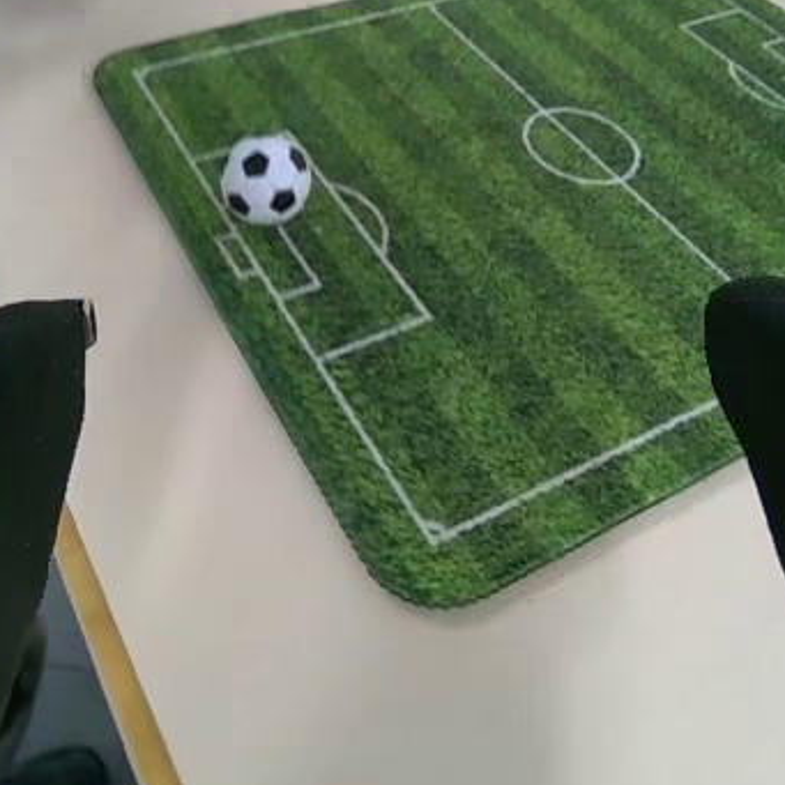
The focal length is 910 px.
Width across the soccer ball, please.
[A] 0.6 cm
[B] 0.3 cm
[C] 1.1 cm
[D] 2.2 cm
Answer:
D
